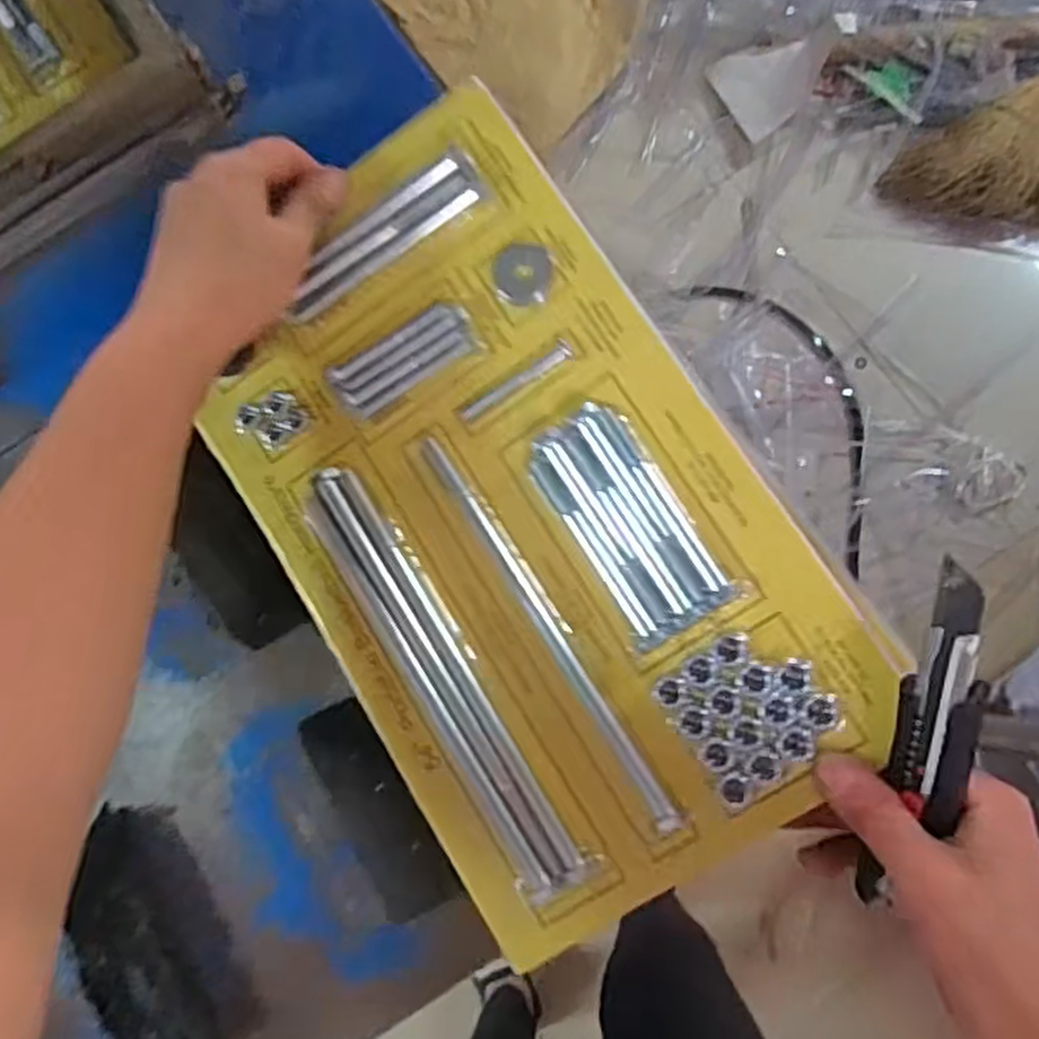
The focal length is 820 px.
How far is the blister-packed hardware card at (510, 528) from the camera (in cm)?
40.8
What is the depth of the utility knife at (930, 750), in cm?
32.7
